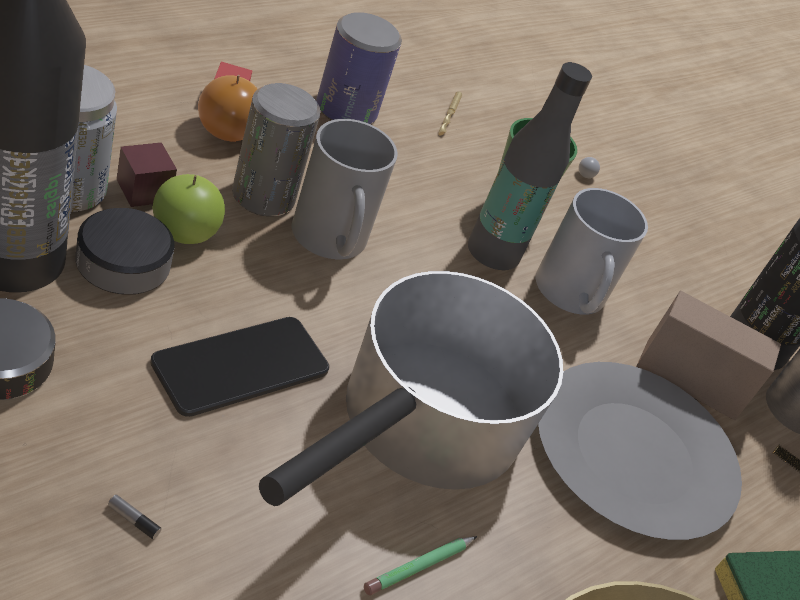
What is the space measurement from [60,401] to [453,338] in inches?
14.14

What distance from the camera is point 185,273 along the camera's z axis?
101.1 centimetres

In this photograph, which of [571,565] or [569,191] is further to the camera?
[569,191]

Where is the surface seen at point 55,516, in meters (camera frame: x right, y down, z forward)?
(-0.254, 0.160, 0.801)

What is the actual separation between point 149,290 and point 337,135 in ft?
0.790

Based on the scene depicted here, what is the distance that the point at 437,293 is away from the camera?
3.225 ft

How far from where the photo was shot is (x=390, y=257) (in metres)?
1.108

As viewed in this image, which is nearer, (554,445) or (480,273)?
(554,445)

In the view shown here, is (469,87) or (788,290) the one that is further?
(469,87)

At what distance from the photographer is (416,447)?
0.887 metres

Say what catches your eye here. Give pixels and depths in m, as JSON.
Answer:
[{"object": "pot", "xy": [453, 368], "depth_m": 1.016}, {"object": "block", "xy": [143, 172], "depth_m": 1.030}]

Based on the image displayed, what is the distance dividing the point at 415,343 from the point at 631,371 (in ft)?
0.719

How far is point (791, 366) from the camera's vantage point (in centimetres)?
108.3

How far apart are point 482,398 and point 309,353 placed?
165mm

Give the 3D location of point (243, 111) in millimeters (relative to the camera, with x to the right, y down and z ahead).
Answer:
(-162, -195, 1125)

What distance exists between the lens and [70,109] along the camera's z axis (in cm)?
83.6

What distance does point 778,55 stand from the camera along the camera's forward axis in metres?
1.701

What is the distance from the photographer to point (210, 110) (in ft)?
3.692
